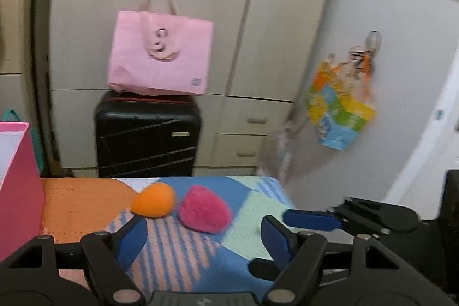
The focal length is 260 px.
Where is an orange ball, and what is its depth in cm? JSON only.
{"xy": [154, 201], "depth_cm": 29.1}
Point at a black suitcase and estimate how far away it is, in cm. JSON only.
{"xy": [148, 138], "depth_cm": 82.1}
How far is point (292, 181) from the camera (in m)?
1.168
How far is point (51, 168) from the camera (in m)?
1.076
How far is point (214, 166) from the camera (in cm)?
128.6
